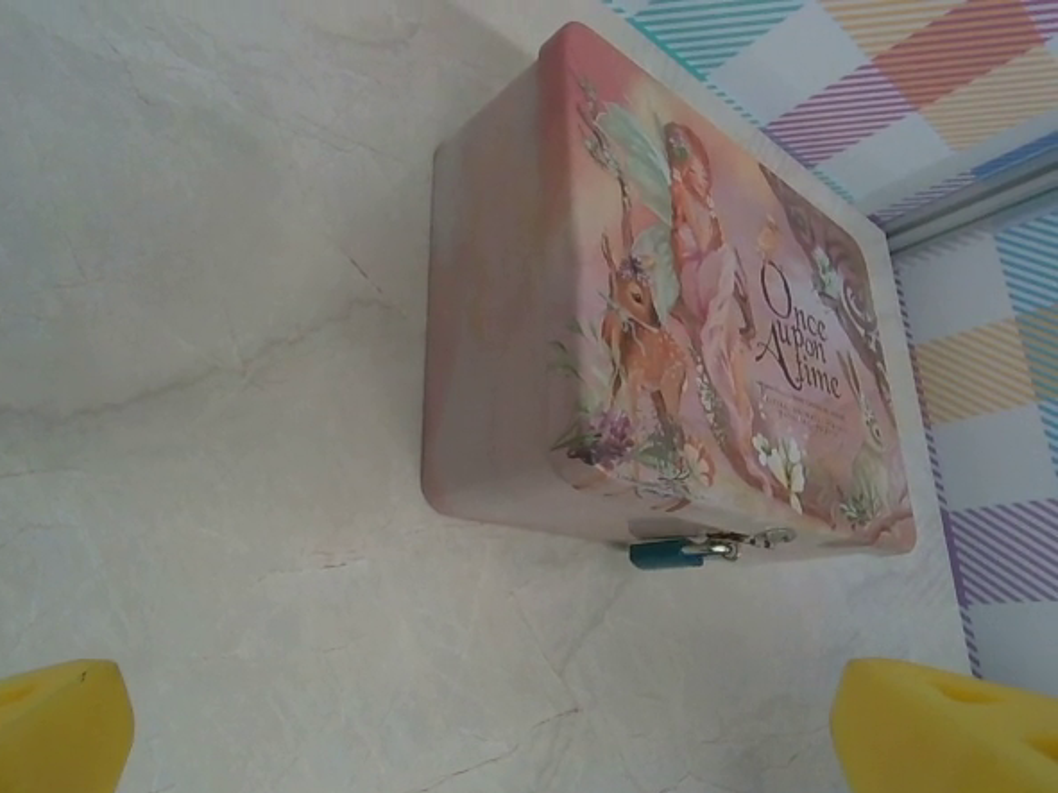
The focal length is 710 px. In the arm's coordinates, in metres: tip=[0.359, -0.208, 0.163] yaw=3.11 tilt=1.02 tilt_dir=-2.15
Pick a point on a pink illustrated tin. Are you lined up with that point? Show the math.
Pink illustrated tin: pixel (629, 305)
Spot straight below the gripper: (144, 698)
Gap right in the image ~ 0.108 m
Gap up in the image ~ 0.123 m
Image right, in the arm's axes = (cos(yaw), sin(yaw)) = (cos(3.11), sin(3.11)) = (-1.000, 0.032)
Image up, in the arm's axes = (-sin(yaw), cos(yaw)) = (-0.032, -1.000)
Move = gap right * image right + gap up * image up = 0.108 * (-1.000, 0.032) + 0.123 * (-0.032, -1.000) = (-0.112, -0.120) m
Target = tip + move = (0.359, -0.208) + (-0.112, -0.120) = (0.247, -0.328) m
Distance to move = sqrt((-0.112)**2 + (-0.120)**2) = 0.164 m
Lined up (within 0.02 m)? 0.164 >= 0.02, so no
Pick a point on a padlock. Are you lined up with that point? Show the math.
Padlock: pixel (674, 550)
Spot straight below the gripper: (144, 698)
Gap right in the image ~ 0.201 m
Gap up in the image ~ 0.060 m
Image right, in the arm's axes = (cos(yaw), sin(yaw)) = (cos(3.11), sin(3.11)) = (-1.000, 0.032)
Image up, in the arm's axes = (-sin(yaw), cos(yaw)) = (-0.032, -1.000)
Move = gap right * image right + gap up * image up = 0.201 * (-1.000, 0.032) + 0.060 * (-0.032, -1.000) = (-0.203, -0.054) m
Target = tip + move = (0.359, -0.208) + (-0.203, -0.054) = (0.156, -0.262) m
Distance to move = sqrt((-0.203)**2 + (-0.054)**2) = 0.210 m
Lined up (within 0.02 m)? 0.210 >= 0.02, so no
